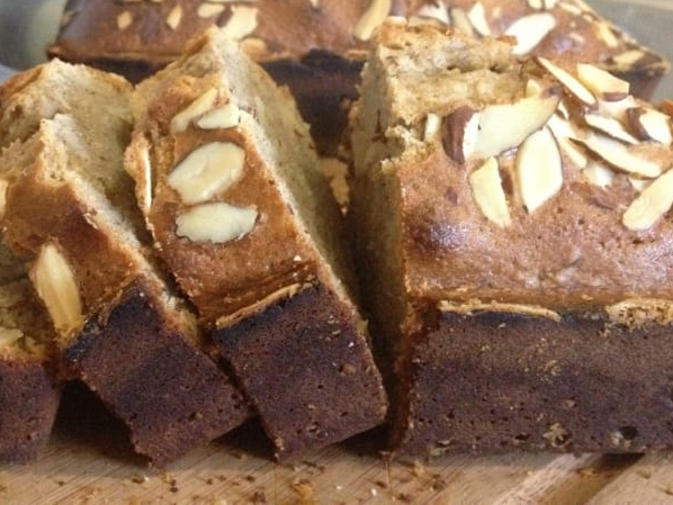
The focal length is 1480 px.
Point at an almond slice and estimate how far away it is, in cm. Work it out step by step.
Location: (56, 288)
Opposite edges: (43, 245), (71, 330)
Apparent size = sqrt((71 - 43)^2 + (330 - 245)^2) = 89 px
Physical size ≈ 2.0 cm
Distance from the camera = focal length * physical size / apparent size = 1480 * 2.0 / 89 = 33.3 cm
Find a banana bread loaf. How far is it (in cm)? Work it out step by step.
Location: (338, 6)
Opposite edges: (68, 10), (666, 64)
Apparent size = sqrt((666 - 68)^2 + (64 - 10)^2) = 600 px
Physical size ≈ 19.9 cm
Distance from the camera = focal length * physical size / apparent size = 1480 * 19.9 / 600 = 49.1 cm
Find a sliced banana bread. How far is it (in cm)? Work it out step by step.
Location: (257, 242)
Opposite edges: (182, 56), (334, 441)
Apparent size = sqrt((334 - 182)^2 + (441 - 56)^2) = 414 px
Physical size ≈ 9.3 cm
Distance from the camera = focal length * physical size / apparent size = 1480 * 9.3 / 414 = 33.2 cm
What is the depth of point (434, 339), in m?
0.328
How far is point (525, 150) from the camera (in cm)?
33.8
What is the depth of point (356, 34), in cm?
47.2
